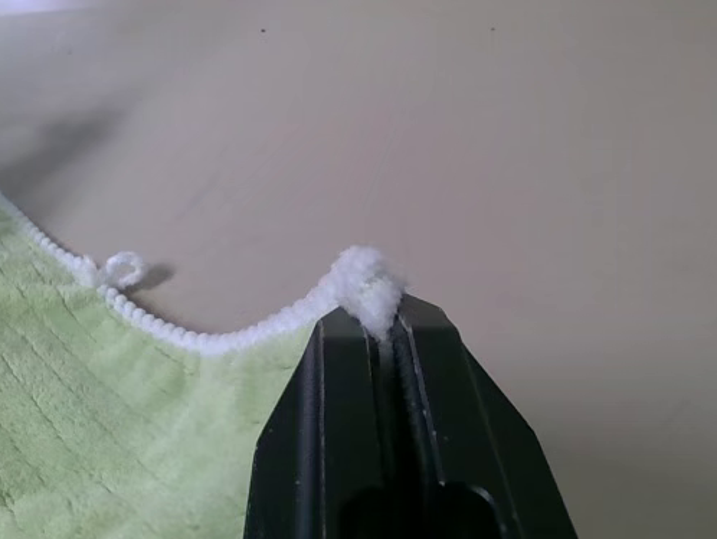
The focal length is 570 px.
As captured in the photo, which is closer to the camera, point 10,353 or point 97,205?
point 10,353

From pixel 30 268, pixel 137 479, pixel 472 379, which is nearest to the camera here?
pixel 472 379

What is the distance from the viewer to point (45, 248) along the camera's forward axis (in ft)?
0.743

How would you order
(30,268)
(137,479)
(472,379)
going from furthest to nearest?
1. (30,268)
2. (137,479)
3. (472,379)

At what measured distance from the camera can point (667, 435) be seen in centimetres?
14.5

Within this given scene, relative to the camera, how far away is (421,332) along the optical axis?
75mm

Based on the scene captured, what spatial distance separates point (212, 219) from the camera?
24.7cm

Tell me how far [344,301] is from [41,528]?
0.337 feet

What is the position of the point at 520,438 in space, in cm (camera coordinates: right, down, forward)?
(1.8, 1.9, 6.4)

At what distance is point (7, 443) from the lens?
0.152 m

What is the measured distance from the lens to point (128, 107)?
345 millimetres

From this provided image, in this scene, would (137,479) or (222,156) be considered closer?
(137,479)

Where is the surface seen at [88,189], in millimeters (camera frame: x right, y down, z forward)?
(-140, -42, 286)

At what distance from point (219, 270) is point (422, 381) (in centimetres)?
16.7

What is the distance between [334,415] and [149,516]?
0.082 meters

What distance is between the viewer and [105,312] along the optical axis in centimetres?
19.2

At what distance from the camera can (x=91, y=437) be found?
0.490ft

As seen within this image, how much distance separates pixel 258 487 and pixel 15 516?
0.114 m

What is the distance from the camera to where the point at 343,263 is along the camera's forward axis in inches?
3.88

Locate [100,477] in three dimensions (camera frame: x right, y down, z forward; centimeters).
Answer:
(-6.5, 5.3, 13.8)

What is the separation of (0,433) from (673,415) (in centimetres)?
18.4

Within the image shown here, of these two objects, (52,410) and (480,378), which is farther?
(52,410)

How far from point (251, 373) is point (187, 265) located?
102 millimetres
